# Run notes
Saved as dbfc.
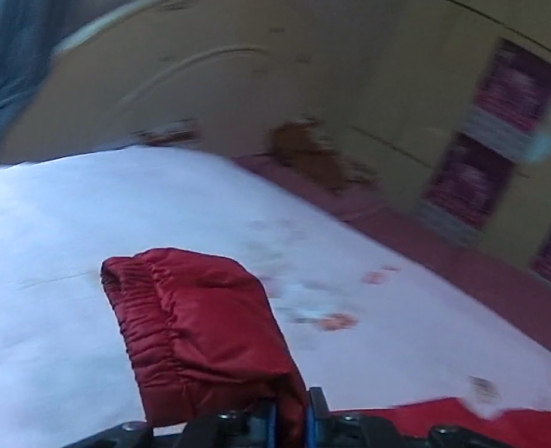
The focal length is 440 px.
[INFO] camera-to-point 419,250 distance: 163.3 cm
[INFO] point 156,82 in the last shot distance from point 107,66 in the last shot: 17.5 cm
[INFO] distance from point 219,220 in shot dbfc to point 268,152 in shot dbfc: 124.9 cm
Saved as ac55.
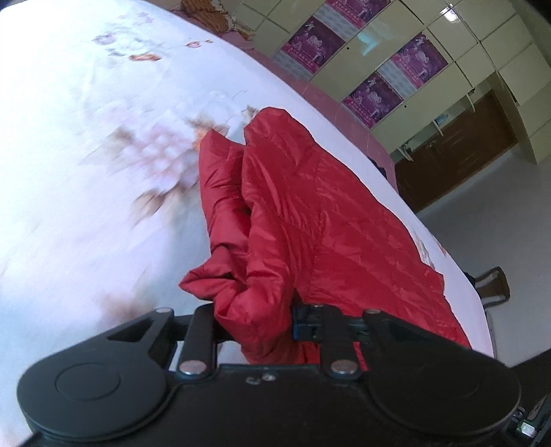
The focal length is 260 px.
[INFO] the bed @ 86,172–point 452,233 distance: 333.7 cm
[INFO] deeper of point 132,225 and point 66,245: point 132,225
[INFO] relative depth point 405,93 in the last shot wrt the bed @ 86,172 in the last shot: 168.8 cm
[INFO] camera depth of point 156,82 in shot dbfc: 104.6 cm
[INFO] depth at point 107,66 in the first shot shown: 88.6 cm
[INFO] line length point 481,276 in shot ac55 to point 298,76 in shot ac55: 258.5 cm
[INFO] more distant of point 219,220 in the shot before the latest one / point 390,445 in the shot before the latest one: point 219,220 in the shot before the latest one
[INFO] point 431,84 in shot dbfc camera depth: 225.2 cm
